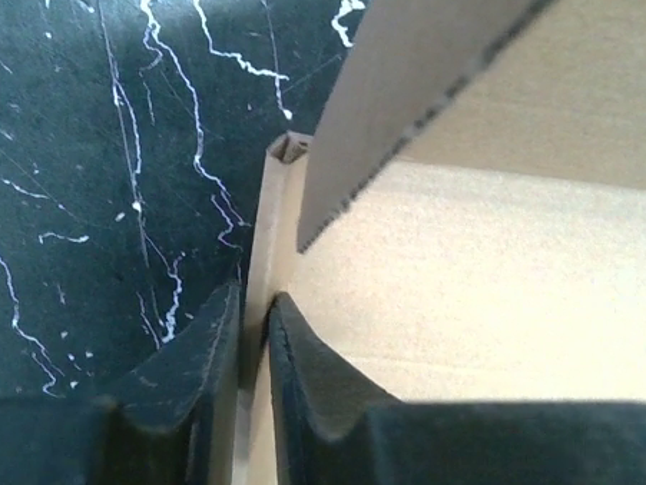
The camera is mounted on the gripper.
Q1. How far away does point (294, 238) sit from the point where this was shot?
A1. Looks like 15.1 centimetres.

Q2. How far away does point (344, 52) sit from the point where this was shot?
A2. Looks like 14.5 centimetres.

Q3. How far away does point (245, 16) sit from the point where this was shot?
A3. Looks like 13.7 centimetres.

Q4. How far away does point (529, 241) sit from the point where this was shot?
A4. Looks like 16.6 centimetres.

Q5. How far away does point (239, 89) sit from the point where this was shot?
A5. Looks like 14.3 centimetres.

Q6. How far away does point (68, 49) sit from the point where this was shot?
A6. Looks like 13.1 centimetres.

